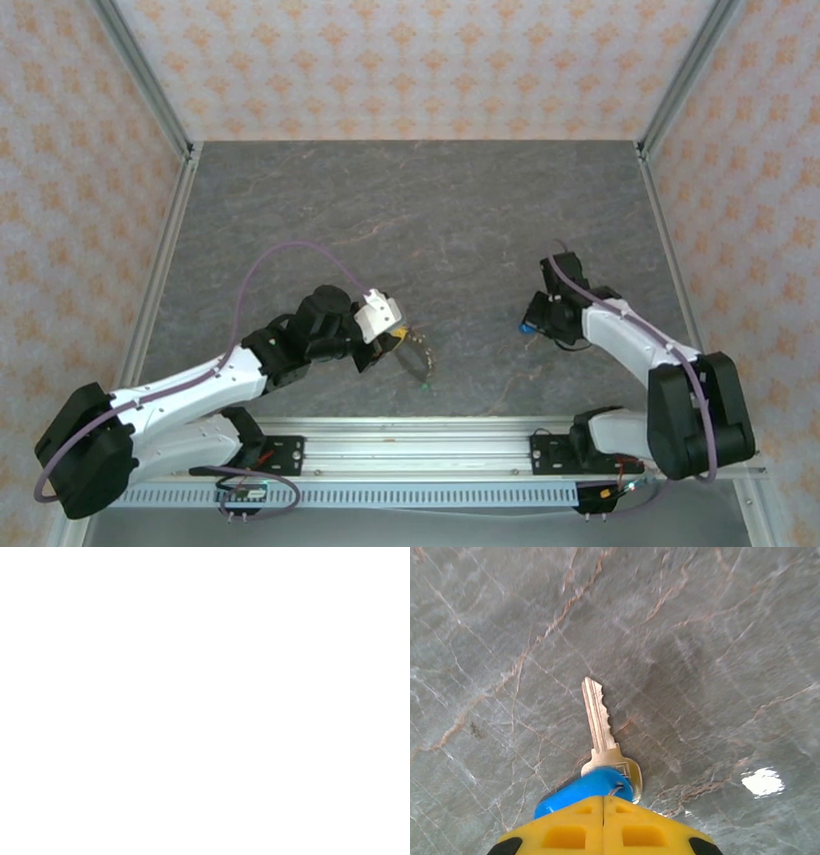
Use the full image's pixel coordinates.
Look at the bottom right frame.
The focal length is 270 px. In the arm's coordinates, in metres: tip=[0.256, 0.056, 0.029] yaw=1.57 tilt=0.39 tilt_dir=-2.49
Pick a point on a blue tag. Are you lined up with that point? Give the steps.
Blue tag: pixel (578, 794)
Spot straight below the gripper: (612, 793)
Offset right in the picture ≈ -0.014 m
Offset up in the picture ≈ -0.002 m
Picture right, in the arm's axes = (cos(yaw), sin(yaw)) = (cos(1.57), sin(1.57)) = (0.001, 1.000)
Picture up, in the arm's axes = (-sin(yaw), cos(yaw)) = (-1.000, 0.001)
Move = offset right * picture right + offset up * picture up = -0.014 * (0.001, 1.000) + (-0.002) * (-1.000, 0.001) = (0.002, -0.014) m
Goal = tip + move = (0.256, 0.056) + (0.002, -0.014) = (0.258, 0.042) m
Distance to move = sqrt(0.002^2 + (-0.014)^2) = 0.014 m
Lined up (within 0.02 m)? 0.014 < 0.02, so yes
